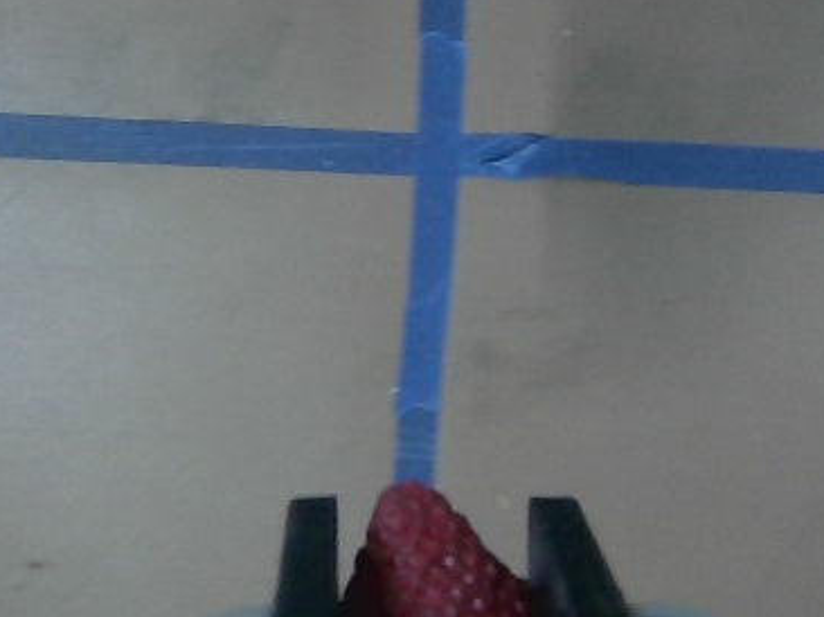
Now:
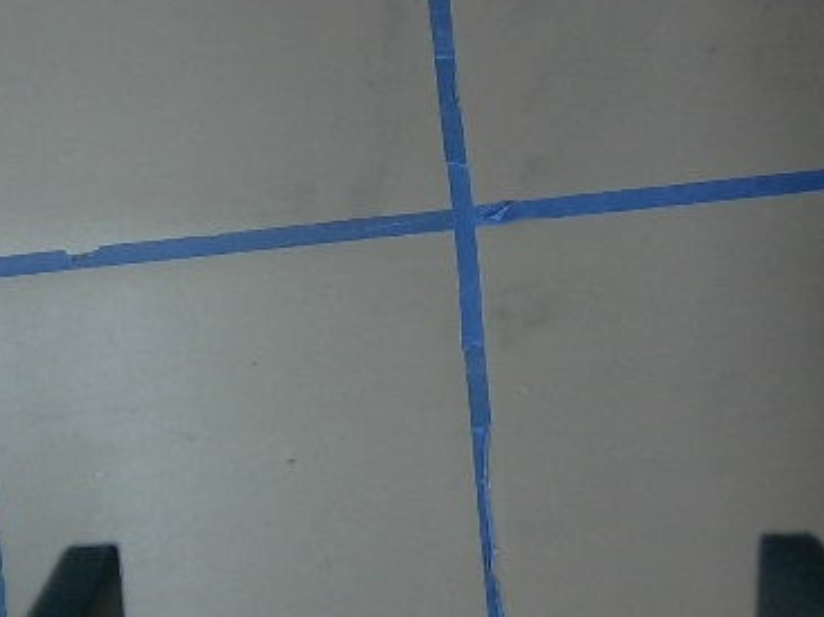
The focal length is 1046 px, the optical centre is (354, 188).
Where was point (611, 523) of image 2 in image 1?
out of view
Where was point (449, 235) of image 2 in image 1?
[403, 185]
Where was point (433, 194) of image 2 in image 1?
[384, 98]
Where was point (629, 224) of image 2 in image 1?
[776, 220]
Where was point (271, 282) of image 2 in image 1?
[21, 227]
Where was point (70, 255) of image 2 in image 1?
out of view
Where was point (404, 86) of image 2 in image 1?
out of view
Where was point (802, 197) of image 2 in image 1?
out of view
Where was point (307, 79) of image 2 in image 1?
out of view
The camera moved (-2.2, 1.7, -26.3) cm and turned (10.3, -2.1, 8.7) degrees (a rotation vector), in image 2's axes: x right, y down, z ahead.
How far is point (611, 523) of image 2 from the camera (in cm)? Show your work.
In image 1: out of view, so can't triangulate
Depth by eye ≈ 50.3 cm
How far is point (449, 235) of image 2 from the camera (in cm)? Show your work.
In image 1: (403, 185)
Lens distortion: small
Without the rotation = (403, 185) rotated by (-10.3, 2.1, -8.7) degrees = (456, 364)
Disparity in y = 364 − 235 = 129 px
Pixels from centre = 364 − 188 = 176 px
Depth = (focal length × move down − pixels from centre × move ahead) / disparity = (1046 × 1.7 − 176 × (-26.3)) / 129 = (1778.2 − (-4628.8)) / 129 = 6407 / 129 = 49.7 cm
